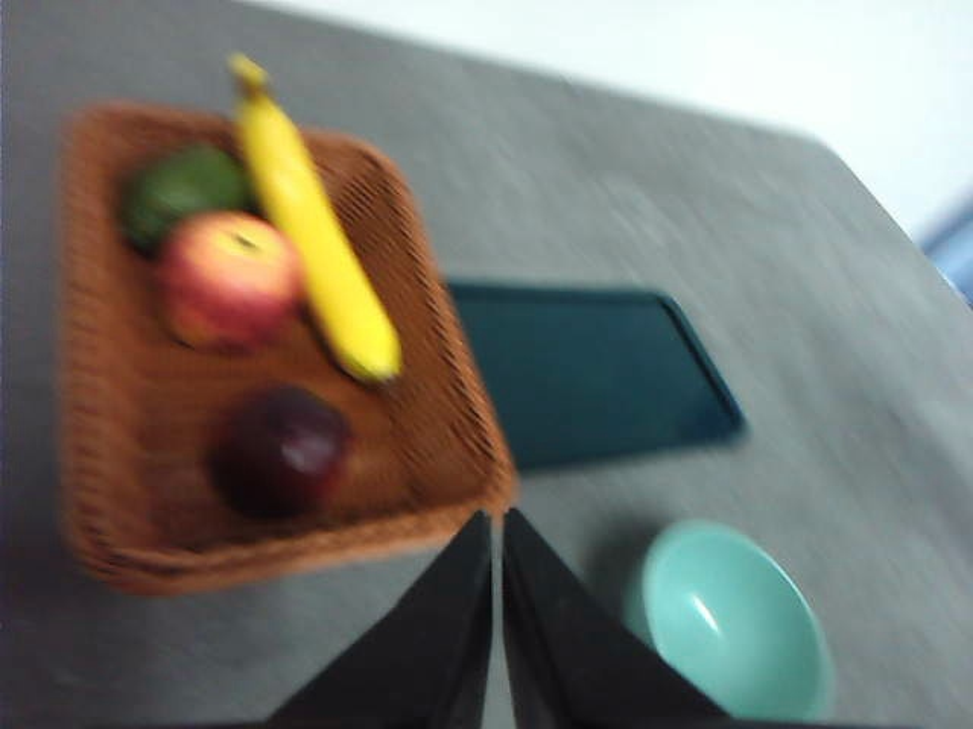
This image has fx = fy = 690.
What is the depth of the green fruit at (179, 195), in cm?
37.9
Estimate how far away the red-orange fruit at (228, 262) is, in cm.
36.1
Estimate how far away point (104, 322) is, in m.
0.321
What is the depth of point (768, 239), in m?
0.809
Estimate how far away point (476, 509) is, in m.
0.336
